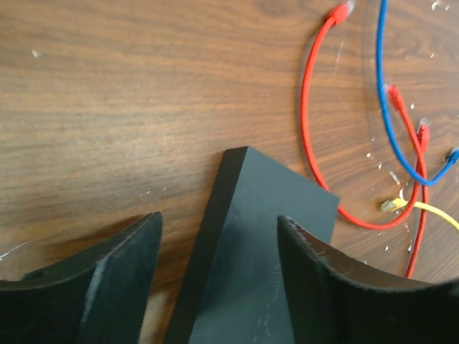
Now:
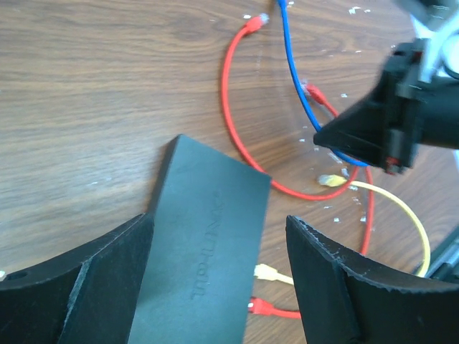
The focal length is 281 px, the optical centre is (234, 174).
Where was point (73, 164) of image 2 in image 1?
[124, 166]
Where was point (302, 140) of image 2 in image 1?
[368, 154]
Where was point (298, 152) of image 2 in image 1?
[363, 168]
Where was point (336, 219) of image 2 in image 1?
[386, 248]
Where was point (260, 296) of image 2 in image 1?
hidden
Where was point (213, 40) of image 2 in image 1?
[296, 20]
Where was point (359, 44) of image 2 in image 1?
[434, 47]
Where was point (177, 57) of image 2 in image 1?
[257, 37]
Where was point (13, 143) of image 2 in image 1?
[52, 132]
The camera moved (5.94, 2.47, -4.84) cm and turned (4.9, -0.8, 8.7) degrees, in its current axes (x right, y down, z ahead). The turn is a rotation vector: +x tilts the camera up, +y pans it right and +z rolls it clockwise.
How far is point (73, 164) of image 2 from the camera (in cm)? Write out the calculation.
In image 1: (124, 166)
Lens distortion: small
With the camera's turn undone = (124, 166) rotated by (-4.9, 0.8, -8.7) degrees = (130, 206)
Shift in x = 130 - 73 = 57 px
Pixels from centre = 130 - 234 = -104 px
Depth = (focal length * move right - pixels from centre * move ahead) / shift = (281 * 5.94 - (-104) * (-4.84)) / 57 = (1669.14 - 503.36) / 57 = 1165.78 / 57 = 20.5 cm
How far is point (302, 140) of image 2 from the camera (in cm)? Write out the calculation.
In image 1: (368, 154)
Lens distortion: small
With the camera's turn undone = (368, 154) rotated by (-4.9, 0.8, -8.7) degrees = (369, 158)
Shift in x = 369 - 302 = 67 px
Pixels from centre = 369 - 234 = 135 px
Depth = (focal length * move right - pixels from centre * move ahead) / shift = (281 * 5.94 - 135 * (-4.84)) / 67 = (1669.14 - (-653.4)) / 67 = 2322.54 / 67 = 34.7 cm
